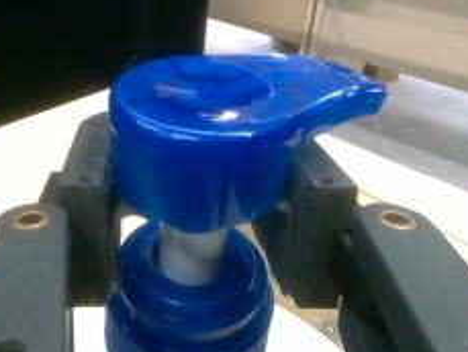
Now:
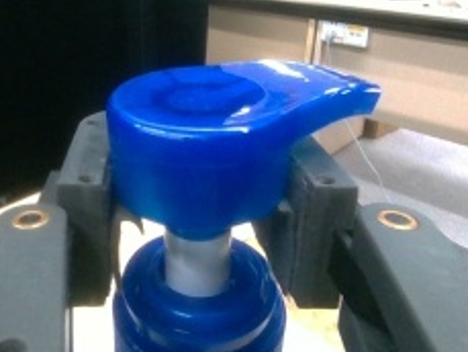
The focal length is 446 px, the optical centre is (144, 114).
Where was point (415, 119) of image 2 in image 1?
[417, 65]
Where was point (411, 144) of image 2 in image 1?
[410, 93]
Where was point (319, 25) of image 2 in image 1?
out of view
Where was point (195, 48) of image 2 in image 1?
out of view
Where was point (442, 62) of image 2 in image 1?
[450, 5]
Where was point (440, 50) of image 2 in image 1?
out of view
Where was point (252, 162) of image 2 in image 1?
on the gripper
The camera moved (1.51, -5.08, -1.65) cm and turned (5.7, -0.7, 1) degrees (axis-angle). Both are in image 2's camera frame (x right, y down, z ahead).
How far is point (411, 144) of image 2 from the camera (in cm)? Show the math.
Match in image 1: (410, 93)
Lens distortion: small
With the camera's turn undone = (410, 93) rotated by (-5.7, 0.7, -1) degrees = (417, 133)
Disparity in y = 133 − 144 = -11 px
Pixels from centre = 133 − 114 = 19 px
Depth = (focal length × move down − pixels from centre × move ahead) / disparity = (446 × (-5.08) − 19 × (-1.65)) / (-11) = (-2265.68 − (-31.35)) / (-11) = -2234.33 / (-11) = 203.1 cm
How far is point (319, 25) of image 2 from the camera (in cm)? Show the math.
Match in image 1: out of view, so can't triangulate
Estimated depth ≈ 159.8 cm
